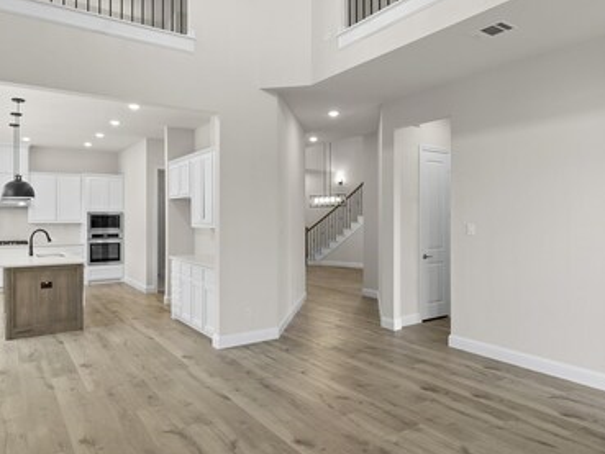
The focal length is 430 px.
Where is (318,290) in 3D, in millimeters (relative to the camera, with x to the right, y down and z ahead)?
(285, 1217, 8547)

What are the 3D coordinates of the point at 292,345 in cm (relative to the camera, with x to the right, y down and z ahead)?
(-13, 131, 497)

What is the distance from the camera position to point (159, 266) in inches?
348

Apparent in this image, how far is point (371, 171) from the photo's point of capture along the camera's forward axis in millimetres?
8234

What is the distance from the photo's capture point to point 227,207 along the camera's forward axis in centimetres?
476

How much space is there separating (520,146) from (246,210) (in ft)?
9.39

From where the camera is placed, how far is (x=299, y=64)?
4823 millimetres

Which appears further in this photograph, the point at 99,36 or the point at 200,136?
the point at 200,136

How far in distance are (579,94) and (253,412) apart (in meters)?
3.80

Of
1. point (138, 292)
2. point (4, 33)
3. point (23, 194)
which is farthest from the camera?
point (138, 292)

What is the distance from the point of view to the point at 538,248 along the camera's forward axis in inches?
167

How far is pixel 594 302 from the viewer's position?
3868 mm

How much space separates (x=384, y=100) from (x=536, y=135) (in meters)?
2.00

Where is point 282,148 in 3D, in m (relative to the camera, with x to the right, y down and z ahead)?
(-0.26, -1.00, 5.39)

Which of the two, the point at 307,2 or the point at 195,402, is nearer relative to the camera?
the point at 195,402

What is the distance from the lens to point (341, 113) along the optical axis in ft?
20.8

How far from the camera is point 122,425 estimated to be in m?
3.04

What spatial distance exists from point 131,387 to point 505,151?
4.16m

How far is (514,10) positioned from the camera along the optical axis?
10.3ft

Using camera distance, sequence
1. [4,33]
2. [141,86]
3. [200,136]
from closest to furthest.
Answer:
[4,33]
[141,86]
[200,136]

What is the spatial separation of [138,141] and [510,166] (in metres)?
6.66

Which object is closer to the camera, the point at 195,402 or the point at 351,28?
the point at 195,402

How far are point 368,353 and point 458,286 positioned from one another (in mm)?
1251
